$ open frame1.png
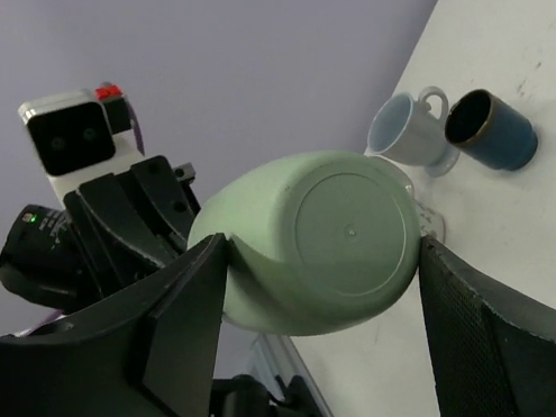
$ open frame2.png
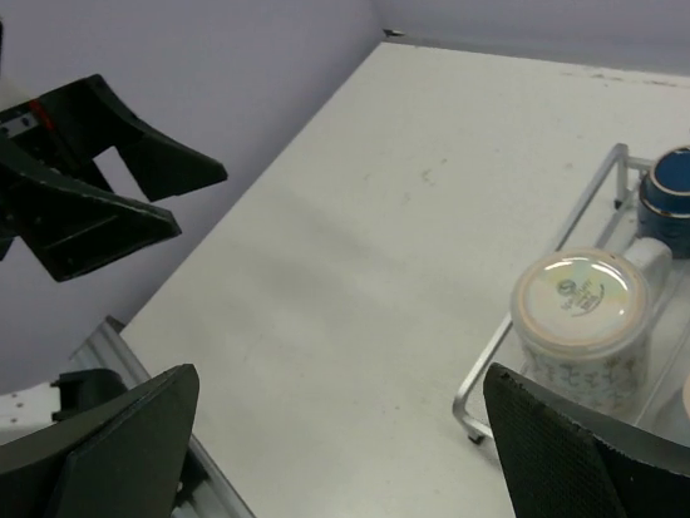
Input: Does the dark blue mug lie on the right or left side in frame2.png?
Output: right
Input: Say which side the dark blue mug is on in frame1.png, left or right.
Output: right
